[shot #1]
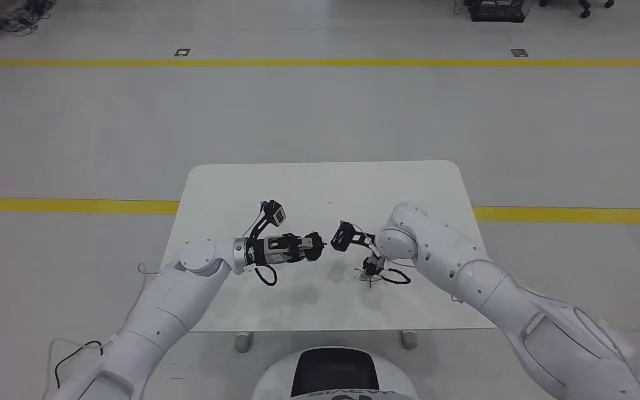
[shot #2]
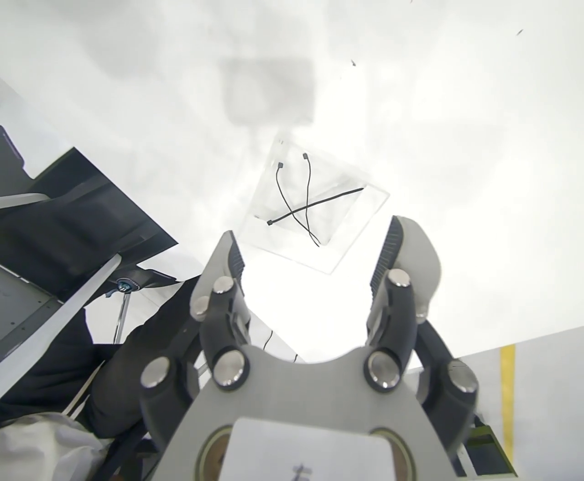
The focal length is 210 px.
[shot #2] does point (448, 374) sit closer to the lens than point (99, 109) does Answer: yep
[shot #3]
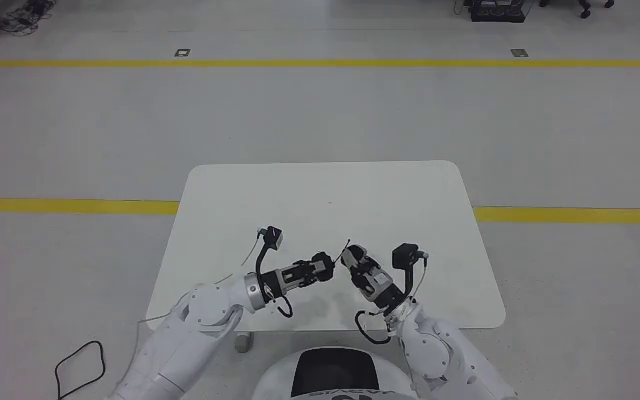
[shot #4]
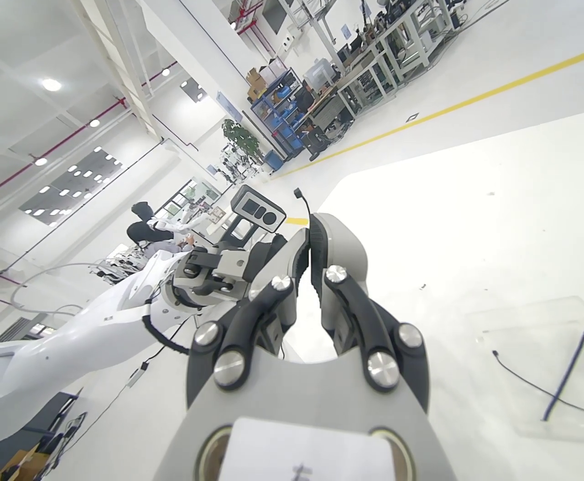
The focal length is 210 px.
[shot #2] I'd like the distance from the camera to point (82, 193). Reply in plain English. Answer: The depth is 478 millimetres.
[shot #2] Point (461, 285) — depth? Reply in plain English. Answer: 252 millimetres.
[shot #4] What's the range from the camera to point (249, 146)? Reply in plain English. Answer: About 4974 millimetres from the camera.
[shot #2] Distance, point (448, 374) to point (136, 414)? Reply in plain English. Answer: Around 977 millimetres.
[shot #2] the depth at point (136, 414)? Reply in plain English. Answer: Maybe 631 millimetres.
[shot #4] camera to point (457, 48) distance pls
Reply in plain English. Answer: 2926 millimetres, roughly.
